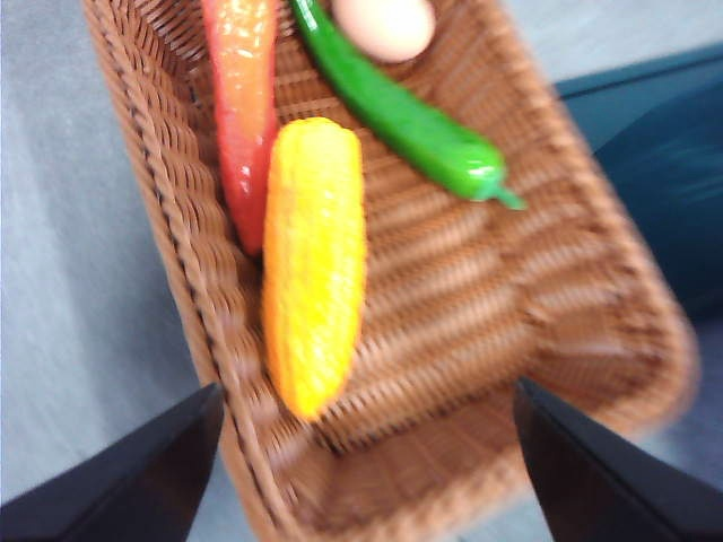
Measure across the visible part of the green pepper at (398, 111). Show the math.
True size ≈ 15.3 cm
Edges: (299, 30), (519, 210)
Apparent size = sqrt((519 - 299)^2 + (210 - 30)^2) = 284 px
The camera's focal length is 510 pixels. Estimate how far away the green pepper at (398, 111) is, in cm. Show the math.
Distance = focal length * true size / apparent size = 510 * 15.3 / 284 = 27.5 cm
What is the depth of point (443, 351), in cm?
26.4
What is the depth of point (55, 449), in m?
0.241
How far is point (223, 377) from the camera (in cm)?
19.7
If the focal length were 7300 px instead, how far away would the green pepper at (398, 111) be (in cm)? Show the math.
Distance = focal length * true size / apparent size = 7300 * 15.3 / 284 = 393.3 cm
